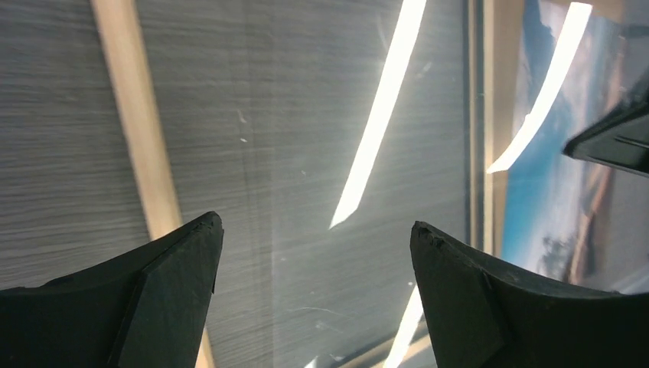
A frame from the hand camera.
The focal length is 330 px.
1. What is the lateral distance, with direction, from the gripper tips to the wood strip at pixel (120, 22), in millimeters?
left by 119 mm
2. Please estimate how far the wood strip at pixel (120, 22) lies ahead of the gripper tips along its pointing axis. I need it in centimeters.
roughly 12.0 cm
